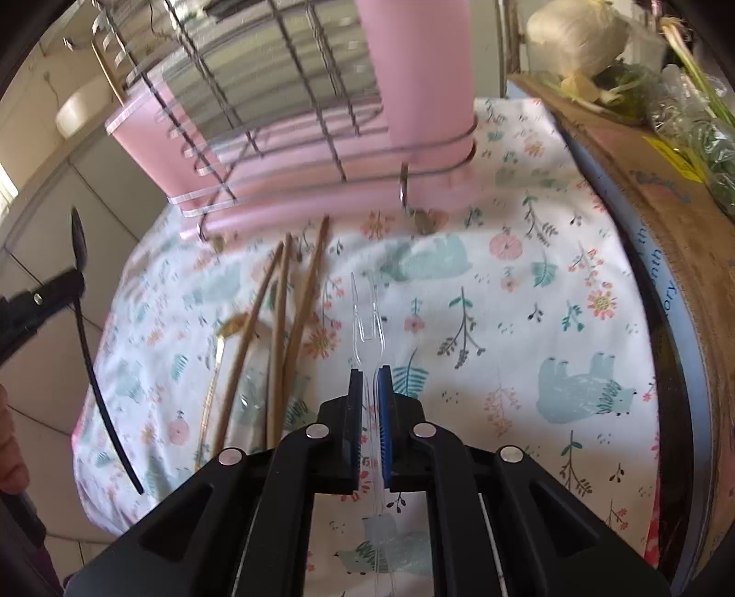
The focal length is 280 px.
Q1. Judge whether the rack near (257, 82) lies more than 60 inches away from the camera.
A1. no

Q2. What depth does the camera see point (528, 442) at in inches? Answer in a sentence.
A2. The depth is 4.3 inches.

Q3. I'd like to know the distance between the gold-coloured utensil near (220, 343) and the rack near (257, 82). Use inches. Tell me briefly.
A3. About 34.6 inches apart.

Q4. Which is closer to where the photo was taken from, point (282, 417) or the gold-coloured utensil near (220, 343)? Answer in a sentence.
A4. The closer one is point (282, 417).

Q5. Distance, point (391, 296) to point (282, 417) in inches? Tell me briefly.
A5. Straight line: 3.7 inches.

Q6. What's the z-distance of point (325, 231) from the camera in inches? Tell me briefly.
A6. Roughly 8.1 inches from the viewpoint.

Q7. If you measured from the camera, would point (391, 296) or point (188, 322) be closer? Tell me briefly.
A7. Going with point (391, 296).

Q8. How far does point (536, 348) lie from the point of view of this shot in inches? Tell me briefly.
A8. Somewhere near 5.2 inches.

